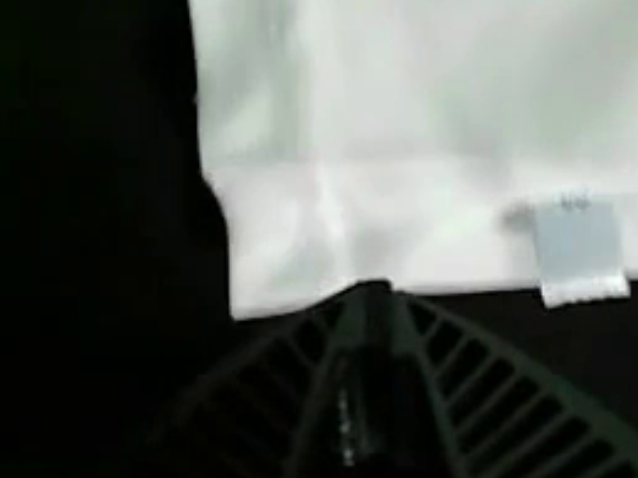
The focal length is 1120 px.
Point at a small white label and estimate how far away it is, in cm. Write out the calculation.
Pixel: (582, 252)
Opposite edges: (571, 194), (586, 299)
Span in pixels = sqrt((586 - 571)^2 + (299 - 194)^2) = 106 px
True span ≈ 1.8 cm
Depth = focal length * true span / span in pixels = 1120 * 1.8 / 106 = 19.0 cm
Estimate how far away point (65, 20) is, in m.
0.172
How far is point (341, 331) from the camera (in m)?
0.121
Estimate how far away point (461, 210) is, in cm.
17.7
